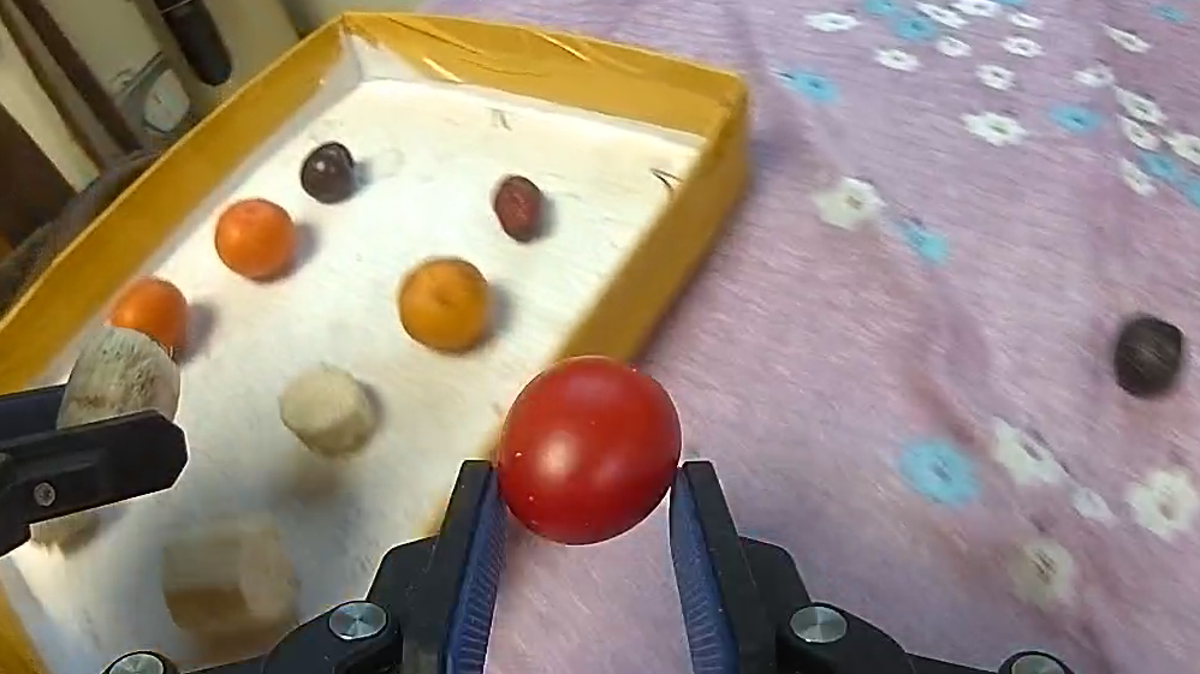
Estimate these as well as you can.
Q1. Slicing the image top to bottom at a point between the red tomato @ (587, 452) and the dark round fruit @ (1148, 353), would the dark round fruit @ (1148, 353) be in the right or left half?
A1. Right.

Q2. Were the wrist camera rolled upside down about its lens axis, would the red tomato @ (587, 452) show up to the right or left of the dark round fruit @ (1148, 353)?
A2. Right.

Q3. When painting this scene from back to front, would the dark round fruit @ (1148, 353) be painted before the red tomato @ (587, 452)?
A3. Yes.

